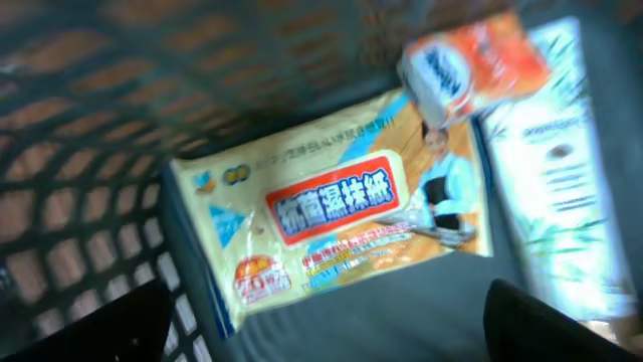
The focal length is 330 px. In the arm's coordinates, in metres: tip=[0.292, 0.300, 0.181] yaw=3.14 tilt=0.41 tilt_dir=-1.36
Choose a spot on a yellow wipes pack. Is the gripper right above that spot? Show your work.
Yellow wipes pack: at (345, 199)
Spot straight below the gripper: (337, 220)
Error right in the picture: about 0.005 m
Error up in the picture: about 0.015 m
Picture right, in the arm's axes = (cos(yaw), sin(yaw)) = (cos(3.14), sin(3.14)) = (-1.000, 0.002)
Picture up, in the arm's axes = (-sin(yaw), cos(yaw)) = (-0.002, -1.000)
Move = error right * picture right + error up * picture up = 0.005 * (-1.000, 0.002) + 0.015 * (-0.002, -1.000) = (-0.005, -0.015) m
Target = tip + move = (0.292, 0.300) + (-0.005, -0.015) = (0.287, 0.285) m
Length of the move = sqrt((-0.005)^2 + (-0.015)^2) = 0.016 m
Lined up (within 0.02 m)? 0.016 < 0.02, so yes
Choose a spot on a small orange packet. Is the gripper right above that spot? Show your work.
Small orange packet: at (472, 65)
Spot straight below the gripper: (337, 220)
Error right in the picture: about 0.080 m
Error up in the picture: about 0.098 m
Picture right, in the arm's axes = (cos(yaw), sin(yaw)) = (cos(3.14), sin(3.14)) = (-1.000, 0.002)
Picture up, in the arm's axes = (-sin(yaw), cos(yaw)) = (-0.002, -1.000)
Move = error right * picture right + error up * picture up = 0.080 * (-1.000, 0.002) + 0.098 * (-0.002, -1.000) = (-0.080, -0.098) m
Target = tip + move = (0.292, 0.300) + (-0.080, -0.098) = (0.212, 0.202) m
Length of the move = sqrt((-0.080)^2 + (-0.098)^2) = 0.127 m
Lined up (within 0.02 m)? 0.127 >= 0.02, so no
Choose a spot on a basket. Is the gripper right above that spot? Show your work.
Basket: at (146, 80)
Spot straight below the gripper: (337, 220)
Error right in the picture: about -0.077 m
Error up in the picture: about 0.073 m
Picture right, in the arm's axes = (cos(yaw), sin(yaw)) = (cos(3.14), sin(3.14)) = (-1.000, 0.002)
Picture up, in the arm's axes = (-sin(yaw), cos(yaw)) = (-0.002, -1.000)
Move = error right * picture right + error up * picture up = -0.077 * (-1.000, 0.002) + 0.073 * (-0.002, -1.000) = (0.077, -0.073) m
Target = tip + move = (0.292, 0.300) + (0.077, -0.073) = (0.369, 0.227) m
Length of the move = sqrt(0.077^2 + (-0.073)^2) = 0.106 m
Lined up (within 0.02 m)? 0.106 >= 0.02, so no
